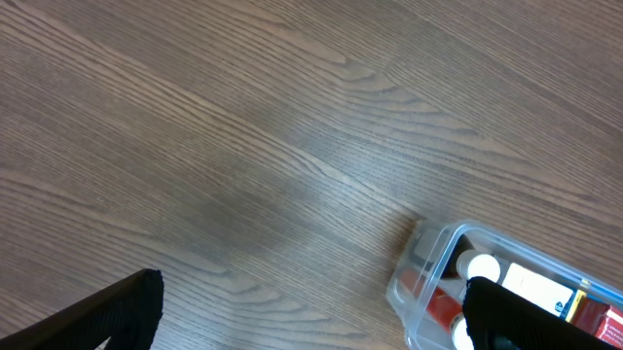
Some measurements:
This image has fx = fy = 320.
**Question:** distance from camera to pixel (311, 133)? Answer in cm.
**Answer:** That's 36.8 centimetres.

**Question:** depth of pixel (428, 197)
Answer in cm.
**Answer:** Looks like 38.4 centimetres.

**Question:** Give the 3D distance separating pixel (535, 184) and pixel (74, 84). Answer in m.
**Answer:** They're about 0.558 metres apart.

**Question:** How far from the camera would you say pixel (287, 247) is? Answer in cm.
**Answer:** Its depth is about 36.7 centimetres.

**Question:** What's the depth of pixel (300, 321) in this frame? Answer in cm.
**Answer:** 36.9 centimetres, roughly.

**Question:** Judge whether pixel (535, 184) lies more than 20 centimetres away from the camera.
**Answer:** Yes.

